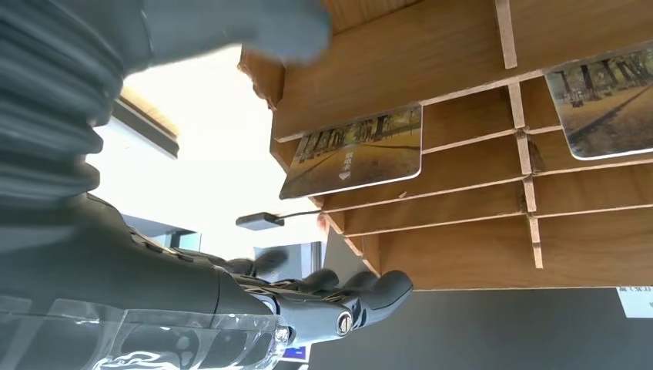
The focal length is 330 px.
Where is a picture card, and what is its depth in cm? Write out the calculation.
Position in the image: (353, 150)
Edge pixels: (286, 169), (420, 139)
Apparent span = √((420 − 286)² + (169 − 139)²) = 137 px
True span ≈ 5.7 cm
Depth = focal length × true span ÷ apparent span = 330 × 5.7 ÷ 137 = 13.7 cm
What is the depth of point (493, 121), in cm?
13.9
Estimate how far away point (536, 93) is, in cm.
13.3
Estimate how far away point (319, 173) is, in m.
0.132
